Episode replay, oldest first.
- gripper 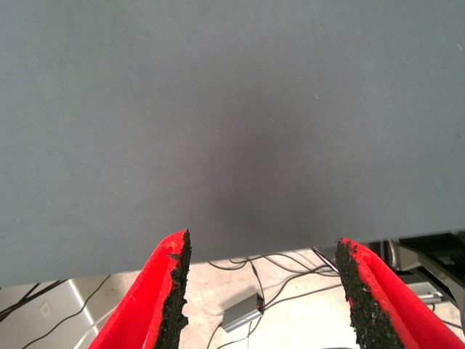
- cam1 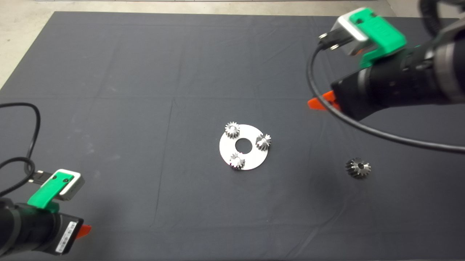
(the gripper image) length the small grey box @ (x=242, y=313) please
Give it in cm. ~25 centimetres.
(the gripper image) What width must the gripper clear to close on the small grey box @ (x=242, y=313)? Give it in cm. ~11 centimetres.
